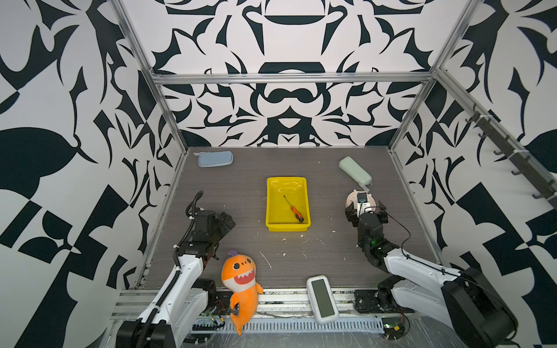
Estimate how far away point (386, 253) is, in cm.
62.7
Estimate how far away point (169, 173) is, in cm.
118.3
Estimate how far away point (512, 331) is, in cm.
41.8
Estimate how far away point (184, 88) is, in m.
1.009
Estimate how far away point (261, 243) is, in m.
0.898
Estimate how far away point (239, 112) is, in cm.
110.7
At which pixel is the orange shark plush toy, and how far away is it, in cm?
(238, 271), 74.1 cm
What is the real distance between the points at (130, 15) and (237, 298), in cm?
105.7
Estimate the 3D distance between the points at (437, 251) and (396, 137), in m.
0.592
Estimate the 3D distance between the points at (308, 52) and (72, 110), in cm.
80.8
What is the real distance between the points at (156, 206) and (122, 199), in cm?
22.1
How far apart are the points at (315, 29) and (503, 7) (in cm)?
57.0
